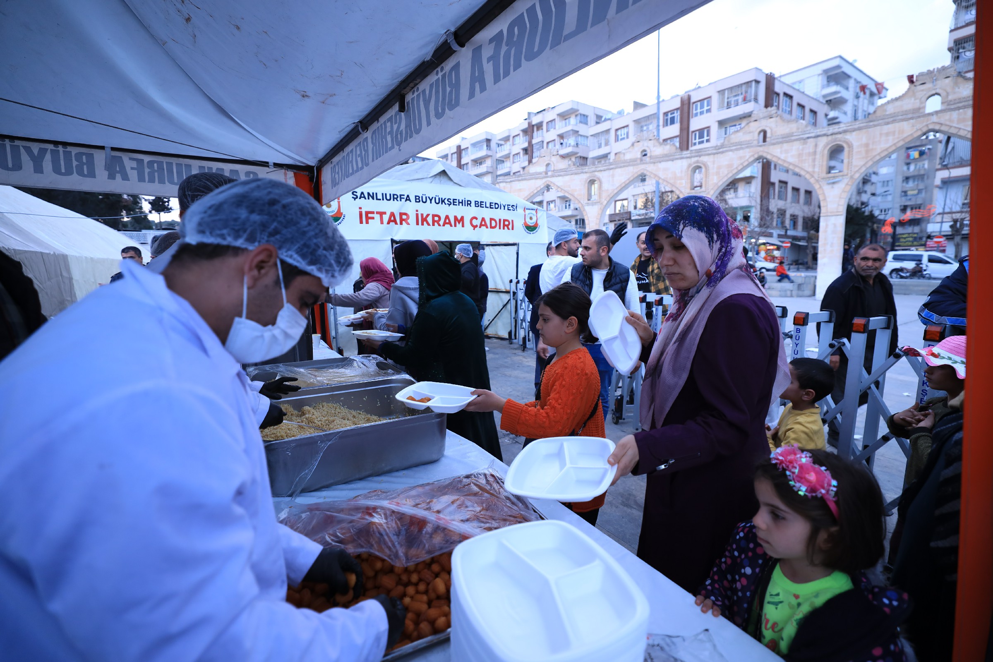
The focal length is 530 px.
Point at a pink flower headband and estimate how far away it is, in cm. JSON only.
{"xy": [807, 476], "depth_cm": 93.1}
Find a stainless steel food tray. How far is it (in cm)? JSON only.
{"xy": [355, 441], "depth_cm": 131.2}
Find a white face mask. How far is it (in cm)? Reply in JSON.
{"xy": [264, 336], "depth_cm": 72.4}
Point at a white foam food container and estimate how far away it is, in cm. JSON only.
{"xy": [562, 468], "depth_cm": 112.5}
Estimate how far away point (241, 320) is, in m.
0.692
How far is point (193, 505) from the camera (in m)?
0.530
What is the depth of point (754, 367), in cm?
102.9
